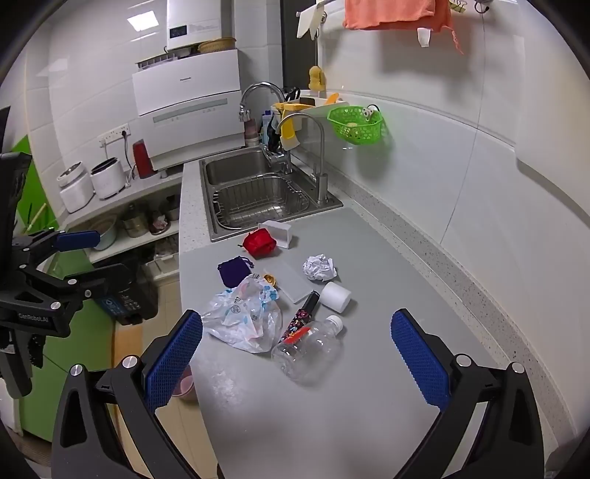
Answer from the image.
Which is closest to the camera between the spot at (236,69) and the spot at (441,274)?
The spot at (441,274)

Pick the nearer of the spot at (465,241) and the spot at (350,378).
The spot at (350,378)

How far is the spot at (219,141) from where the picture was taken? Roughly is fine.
Roughly 107 centimeters

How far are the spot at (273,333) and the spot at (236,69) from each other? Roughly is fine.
Roughly 117 centimeters

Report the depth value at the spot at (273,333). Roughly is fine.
Roughly 37 centimeters

